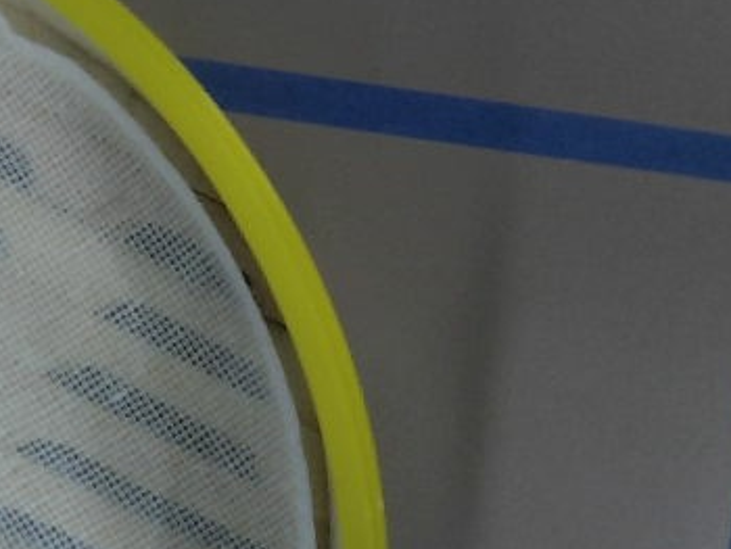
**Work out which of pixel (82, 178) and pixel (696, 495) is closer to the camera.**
pixel (82, 178)

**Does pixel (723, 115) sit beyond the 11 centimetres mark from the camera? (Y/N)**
Y

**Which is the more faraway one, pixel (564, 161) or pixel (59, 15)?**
pixel (564, 161)

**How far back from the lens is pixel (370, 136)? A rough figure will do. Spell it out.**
twenty centimetres

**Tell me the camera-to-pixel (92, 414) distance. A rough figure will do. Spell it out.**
seventeen centimetres

